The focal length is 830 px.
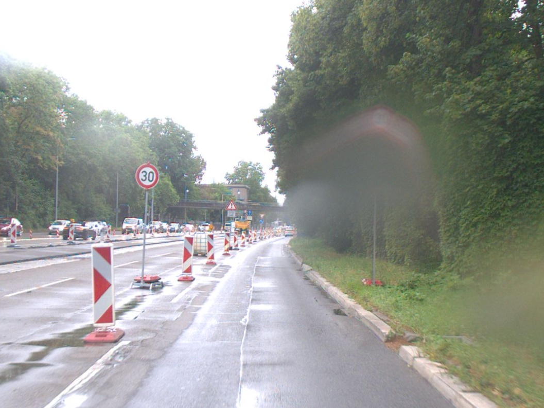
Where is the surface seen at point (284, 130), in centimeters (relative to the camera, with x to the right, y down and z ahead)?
(69, -385, 4581)

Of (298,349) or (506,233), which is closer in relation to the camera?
(298,349)

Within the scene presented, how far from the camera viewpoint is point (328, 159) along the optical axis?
39.1 m

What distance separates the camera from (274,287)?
22.3 metres

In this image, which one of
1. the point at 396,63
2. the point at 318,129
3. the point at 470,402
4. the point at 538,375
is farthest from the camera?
the point at 318,129

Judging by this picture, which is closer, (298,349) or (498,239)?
(298,349)

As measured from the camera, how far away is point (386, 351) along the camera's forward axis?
35.4 ft

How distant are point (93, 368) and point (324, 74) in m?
30.6

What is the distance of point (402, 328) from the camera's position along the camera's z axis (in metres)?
11.9

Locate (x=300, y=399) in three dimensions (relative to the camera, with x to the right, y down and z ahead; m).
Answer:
(0.25, 1.63, 7.24)

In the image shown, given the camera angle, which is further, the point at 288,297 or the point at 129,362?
the point at 288,297

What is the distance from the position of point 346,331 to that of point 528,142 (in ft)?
28.7

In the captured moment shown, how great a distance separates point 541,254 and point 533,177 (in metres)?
1.74

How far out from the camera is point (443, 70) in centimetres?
2211

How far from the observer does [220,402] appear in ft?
24.0

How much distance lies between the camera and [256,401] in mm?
7336

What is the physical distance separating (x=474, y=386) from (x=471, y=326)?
4523mm

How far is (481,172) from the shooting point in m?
20.3

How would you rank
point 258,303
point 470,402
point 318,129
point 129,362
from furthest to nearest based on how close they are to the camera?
1. point 318,129
2. point 258,303
3. point 129,362
4. point 470,402

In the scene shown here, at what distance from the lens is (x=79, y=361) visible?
9367mm

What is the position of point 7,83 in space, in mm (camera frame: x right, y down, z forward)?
(-18790, -8219, 59637)

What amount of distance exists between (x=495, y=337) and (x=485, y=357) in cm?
109

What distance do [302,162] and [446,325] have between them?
33.0m
